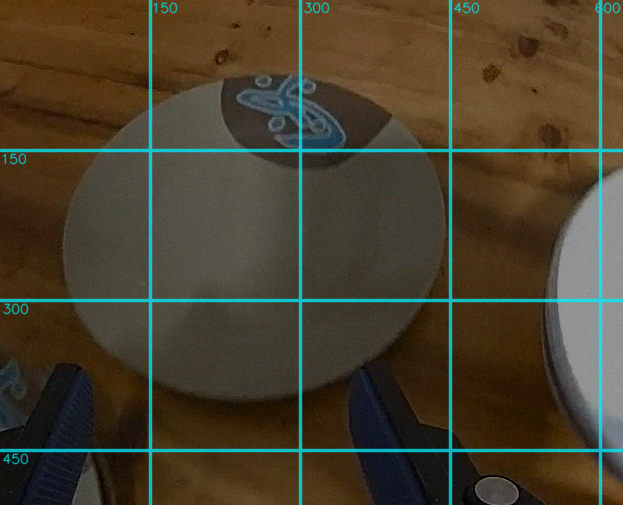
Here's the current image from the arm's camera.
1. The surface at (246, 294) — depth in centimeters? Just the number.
22.3
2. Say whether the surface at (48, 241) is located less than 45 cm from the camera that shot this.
Yes.
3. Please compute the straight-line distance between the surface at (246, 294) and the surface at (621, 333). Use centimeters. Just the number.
13.4
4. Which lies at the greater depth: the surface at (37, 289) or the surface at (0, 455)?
surface at (37, 289)
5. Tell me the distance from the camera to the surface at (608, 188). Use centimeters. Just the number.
17.3
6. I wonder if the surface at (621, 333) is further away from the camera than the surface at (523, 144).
No.
